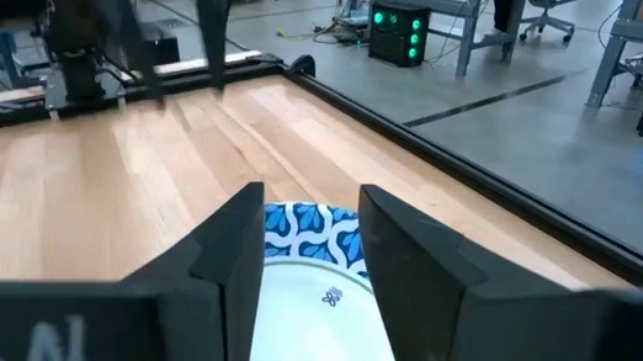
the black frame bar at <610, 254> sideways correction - right 0.27 metres
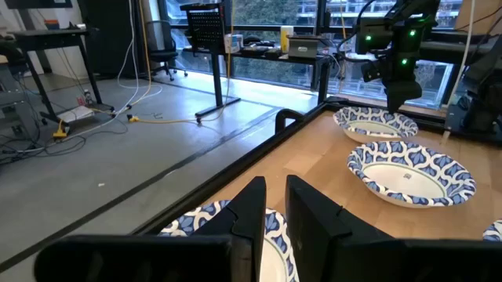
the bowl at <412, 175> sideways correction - right 0.27 metres
